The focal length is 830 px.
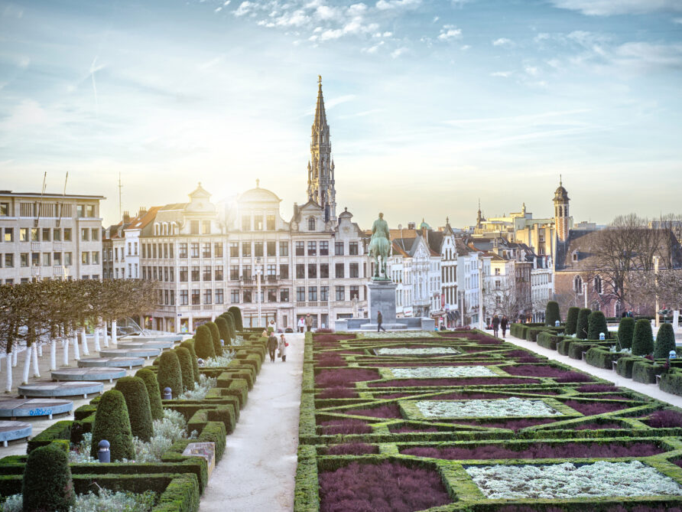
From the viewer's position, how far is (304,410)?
1004 inches

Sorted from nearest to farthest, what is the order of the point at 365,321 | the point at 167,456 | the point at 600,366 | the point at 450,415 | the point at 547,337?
the point at 167,456 < the point at 450,415 < the point at 600,366 < the point at 547,337 < the point at 365,321

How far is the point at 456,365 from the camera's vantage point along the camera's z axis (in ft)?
122

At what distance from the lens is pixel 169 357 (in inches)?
1070

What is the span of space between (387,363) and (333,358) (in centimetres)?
307

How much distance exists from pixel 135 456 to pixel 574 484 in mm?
9759

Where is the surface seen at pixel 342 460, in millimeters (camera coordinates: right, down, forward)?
(46, 4778, 19377)

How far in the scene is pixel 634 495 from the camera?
54.1ft

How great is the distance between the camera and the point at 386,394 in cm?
2869

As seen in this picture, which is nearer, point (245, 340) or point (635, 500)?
point (635, 500)

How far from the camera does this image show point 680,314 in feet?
257

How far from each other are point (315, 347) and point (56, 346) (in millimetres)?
20996

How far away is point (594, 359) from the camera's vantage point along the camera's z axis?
3959 cm

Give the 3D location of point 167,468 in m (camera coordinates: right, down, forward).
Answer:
(-3.64, 4.45, 17.38)

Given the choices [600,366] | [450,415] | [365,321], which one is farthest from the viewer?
[365,321]

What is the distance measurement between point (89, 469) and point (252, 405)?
41.2ft

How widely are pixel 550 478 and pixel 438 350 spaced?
2553cm

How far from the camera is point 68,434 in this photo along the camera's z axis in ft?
68.2

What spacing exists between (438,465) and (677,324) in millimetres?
46258

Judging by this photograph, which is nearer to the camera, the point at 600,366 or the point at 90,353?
the point at 600,366

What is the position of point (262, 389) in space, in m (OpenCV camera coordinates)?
(-3.15, 5.38, 33.31)

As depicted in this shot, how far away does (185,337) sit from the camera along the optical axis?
58.8 m

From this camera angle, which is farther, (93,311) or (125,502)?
(93,311)
